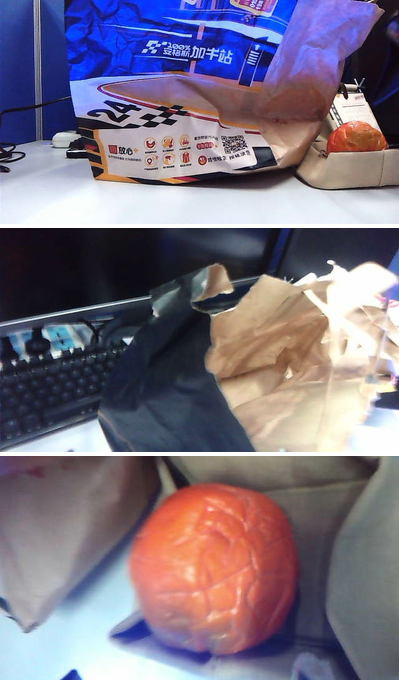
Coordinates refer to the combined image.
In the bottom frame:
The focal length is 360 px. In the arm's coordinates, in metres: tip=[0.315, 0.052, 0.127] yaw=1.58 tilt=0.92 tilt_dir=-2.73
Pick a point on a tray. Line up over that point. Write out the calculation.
Tray: pixel (387, 559)
Spot straight below the gripper: (263, 661)
Gap right in the picture ≈ 0.049 m
Gap up in the picture ≈ 0.042 m
Picture right, in the arm's axes = (cos(yaw), sin(yaw)) = (cos(1.58), sin(1.58)) = (-0.009, 1.000)
Picture up, in the arm's axes = (-sin(yaw), cos(yaw)) = (-1.000, -0.009)
Move = gap right × picture right + gap up × picture up = 0.049 × (-0.009, 1.000) + 0.042 × (-1.000, -0.009) = (-0.042, 0.049) m
Target = tip + move = (0.315, 0.052) + (-0.042, 0.049) = (0.273, 0.101) m
Length of the move = √((-0.042)² + 0.049²) = 0.065 m
Lined up before the move (within 0.02 m)? 0.065 ≥ 0.02, so no
